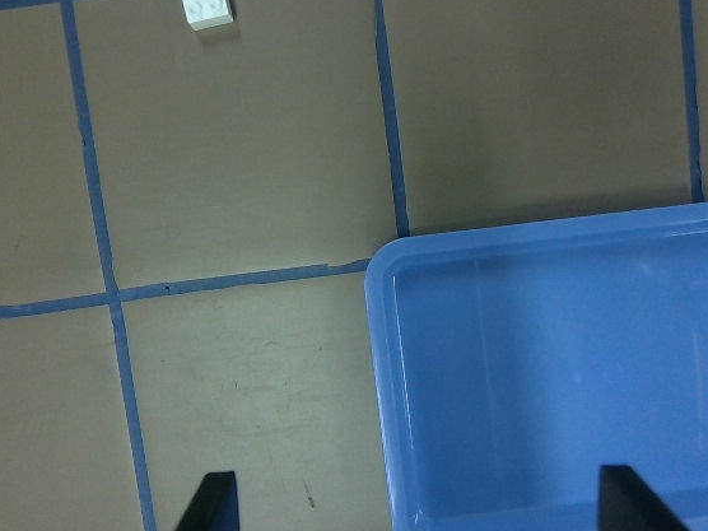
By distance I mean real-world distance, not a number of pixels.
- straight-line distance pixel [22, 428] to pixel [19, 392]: 3.0cm.
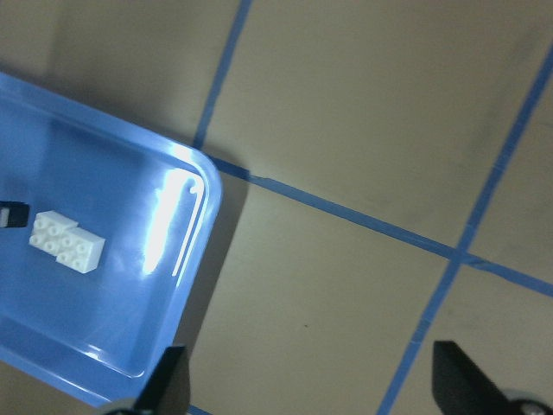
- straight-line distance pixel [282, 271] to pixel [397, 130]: 15.6cm.
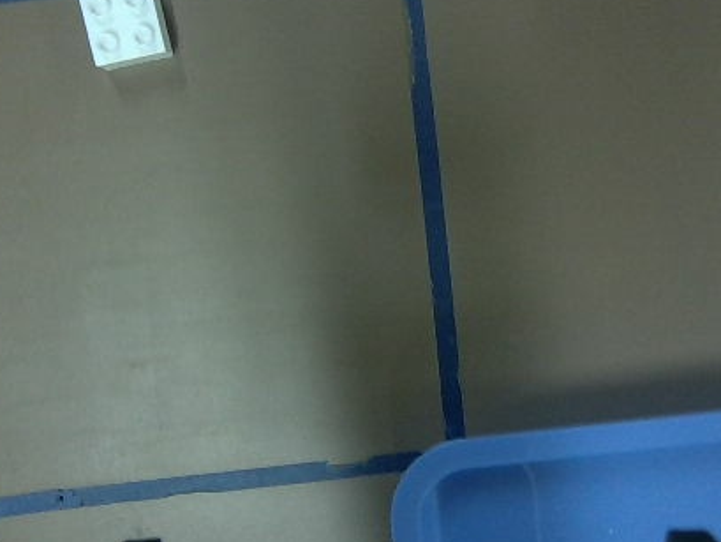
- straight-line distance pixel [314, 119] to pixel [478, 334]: 13.0cm.
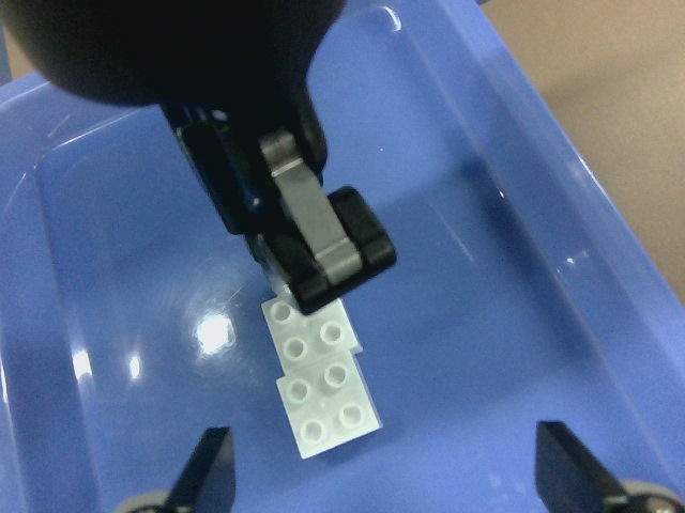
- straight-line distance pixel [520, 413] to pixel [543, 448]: 5.9cm.
